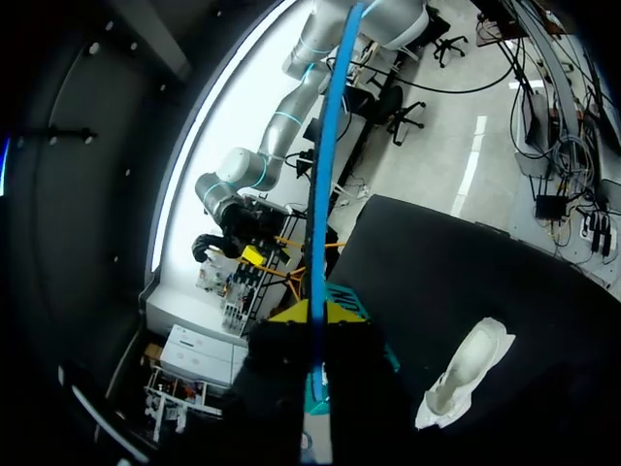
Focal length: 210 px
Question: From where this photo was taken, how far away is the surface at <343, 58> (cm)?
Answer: I'd say 6 cm.

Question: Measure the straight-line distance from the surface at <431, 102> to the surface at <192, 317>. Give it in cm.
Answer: About 469 cm.

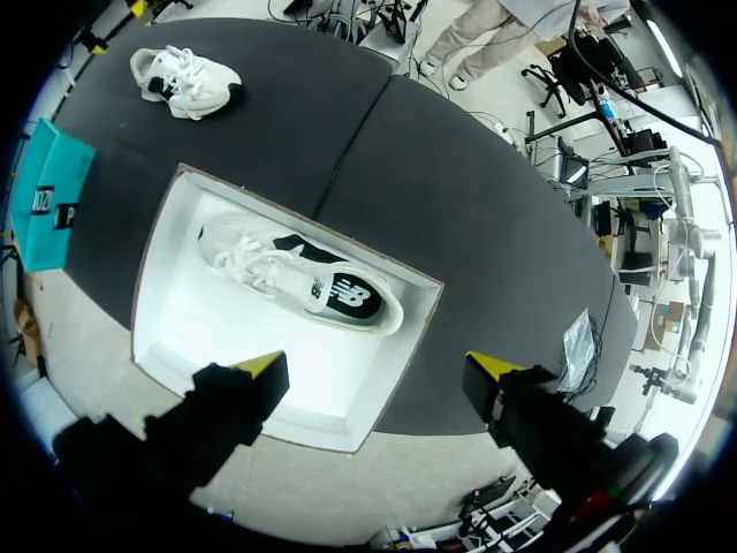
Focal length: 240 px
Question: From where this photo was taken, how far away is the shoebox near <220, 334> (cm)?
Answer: I'd say 32 cm.

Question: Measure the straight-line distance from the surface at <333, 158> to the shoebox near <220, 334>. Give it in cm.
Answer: About 33 cm.

